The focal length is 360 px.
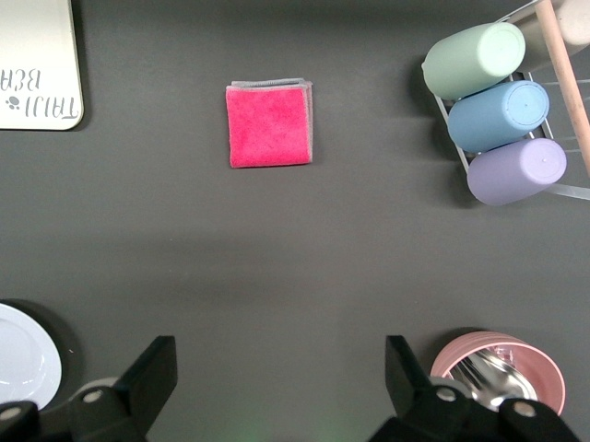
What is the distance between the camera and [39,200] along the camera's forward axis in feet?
1.839

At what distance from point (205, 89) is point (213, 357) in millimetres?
441

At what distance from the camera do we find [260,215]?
0.563 m

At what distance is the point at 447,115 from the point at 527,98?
13.7 cm

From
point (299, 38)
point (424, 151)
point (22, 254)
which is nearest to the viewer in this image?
point (299, 38)

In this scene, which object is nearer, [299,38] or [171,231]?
[299,38]

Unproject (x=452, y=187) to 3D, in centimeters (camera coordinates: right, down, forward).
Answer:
(24.0, -5.4, 55.2)

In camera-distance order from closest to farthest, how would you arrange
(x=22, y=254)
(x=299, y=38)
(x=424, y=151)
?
(x=299, y=38), (x=424, y=151), (x=22, y=254)

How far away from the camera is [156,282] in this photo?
0.589 m

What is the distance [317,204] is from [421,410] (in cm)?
46.6

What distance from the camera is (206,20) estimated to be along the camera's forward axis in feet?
1.648

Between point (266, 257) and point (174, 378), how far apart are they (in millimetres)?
422

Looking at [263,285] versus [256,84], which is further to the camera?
[263,285]

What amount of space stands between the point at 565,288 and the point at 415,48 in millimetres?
461

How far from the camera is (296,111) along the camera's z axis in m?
0.511

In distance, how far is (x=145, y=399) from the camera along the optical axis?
0.123 metres

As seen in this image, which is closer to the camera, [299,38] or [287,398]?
[299,38]

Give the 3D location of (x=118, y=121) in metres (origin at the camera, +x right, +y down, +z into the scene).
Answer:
(-0.269, -0.153, 0.533)

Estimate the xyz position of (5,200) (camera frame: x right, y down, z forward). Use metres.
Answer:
(-0.464, -0.035, 0.561)

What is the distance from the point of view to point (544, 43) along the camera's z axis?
38.2 cm

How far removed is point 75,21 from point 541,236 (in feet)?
2.551

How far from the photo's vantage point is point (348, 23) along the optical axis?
0.502 meters

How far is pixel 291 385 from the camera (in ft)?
2.062
